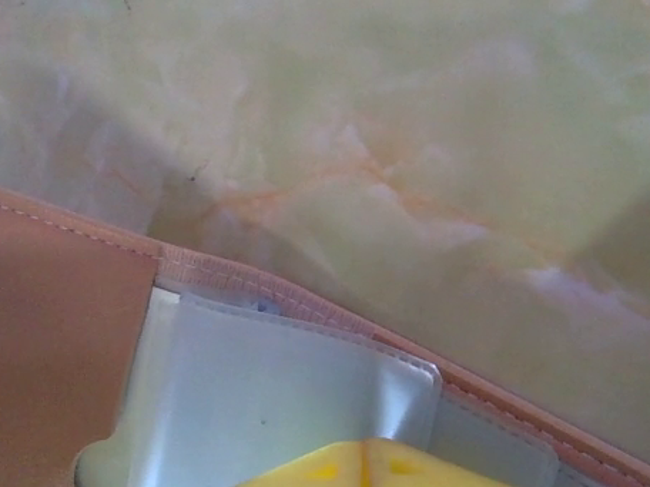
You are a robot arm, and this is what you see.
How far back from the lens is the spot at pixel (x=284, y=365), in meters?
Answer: 0.10 meters
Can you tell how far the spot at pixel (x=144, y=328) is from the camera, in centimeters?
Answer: 11 centimeters
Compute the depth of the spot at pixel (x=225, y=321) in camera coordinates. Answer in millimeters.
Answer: 101 millimeters
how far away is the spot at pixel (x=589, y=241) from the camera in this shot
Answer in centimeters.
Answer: 8 centimeters
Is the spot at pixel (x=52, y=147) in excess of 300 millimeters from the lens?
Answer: no
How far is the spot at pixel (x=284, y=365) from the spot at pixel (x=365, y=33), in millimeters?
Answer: 59 millimeters
